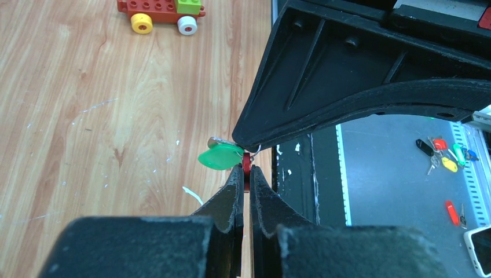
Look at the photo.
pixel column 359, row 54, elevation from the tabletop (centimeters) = 25
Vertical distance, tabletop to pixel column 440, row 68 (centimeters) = 27
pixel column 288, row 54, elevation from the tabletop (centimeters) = 23
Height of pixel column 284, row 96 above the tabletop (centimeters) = 22
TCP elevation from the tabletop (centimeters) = 19
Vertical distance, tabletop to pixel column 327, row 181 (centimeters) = 0
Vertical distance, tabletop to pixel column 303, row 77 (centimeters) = 23
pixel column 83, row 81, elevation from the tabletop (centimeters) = 0
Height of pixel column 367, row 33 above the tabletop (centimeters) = 26
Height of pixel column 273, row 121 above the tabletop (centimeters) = 21
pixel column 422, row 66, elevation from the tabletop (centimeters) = 27
